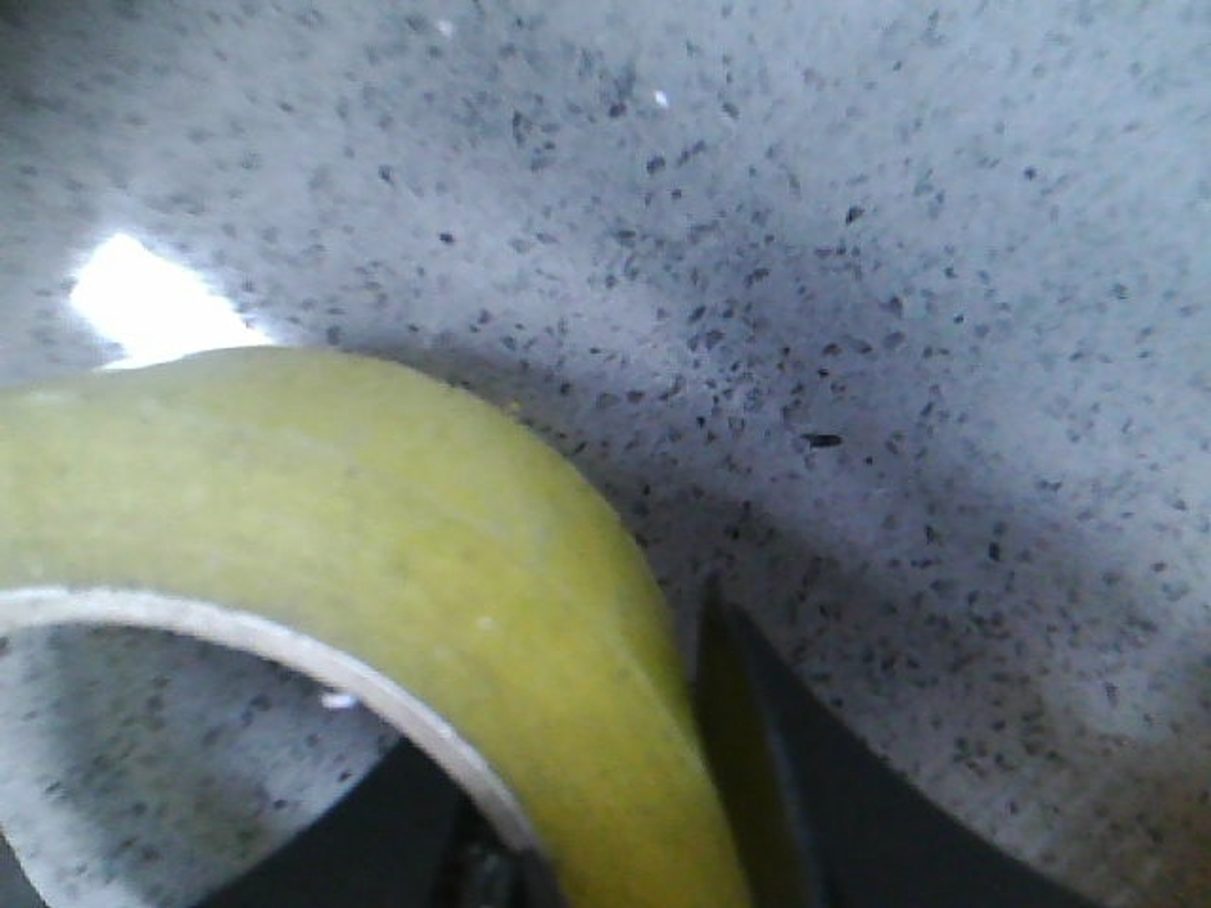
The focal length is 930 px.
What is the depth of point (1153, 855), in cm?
16.4
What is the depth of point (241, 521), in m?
0.074
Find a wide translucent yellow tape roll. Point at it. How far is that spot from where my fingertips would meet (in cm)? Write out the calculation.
Where the fingertips would meet: at (623, 687), depth ≈ 11.7 cm
Wide translucent yellow tape roll: at (333, 496), depth ≈ 7.6 cm
Forward = object depth - fingertip depth = 7.6 - 11.7 = -4.1 cm
Right of the fingertips ≈ -2.5 cm
Down from the fingertips ≈ -2.7 cm
Distance = sqrt(forward^2 + right^2 + down^2) = sqrt((-4.1)^2 + (-2.5)^2 + (-2.7)^2) = 5.5 cm
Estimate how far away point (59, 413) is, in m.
0.078
